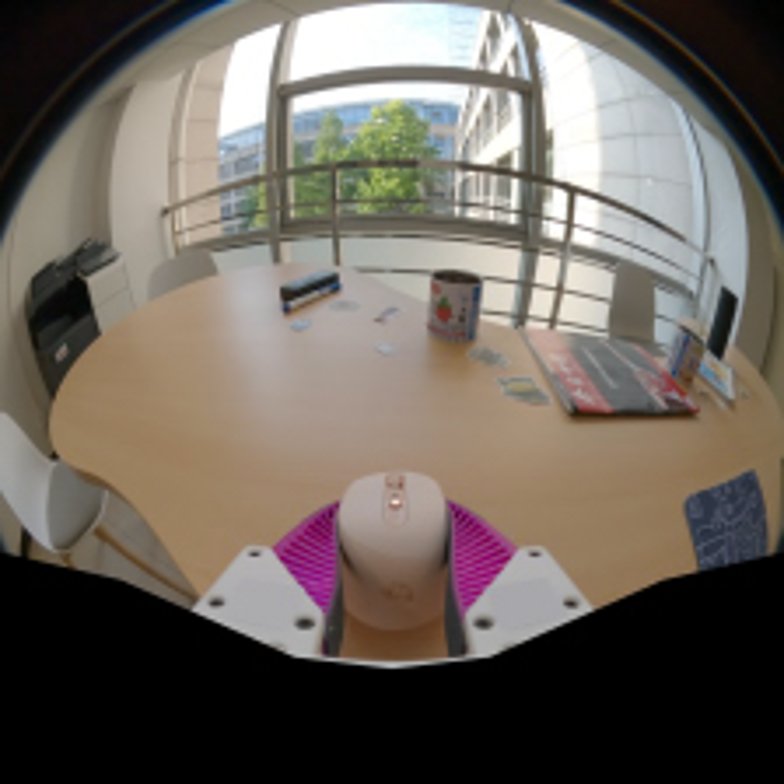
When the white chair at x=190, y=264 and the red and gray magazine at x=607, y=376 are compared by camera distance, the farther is the white chair.
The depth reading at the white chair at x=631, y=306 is 1085mm.
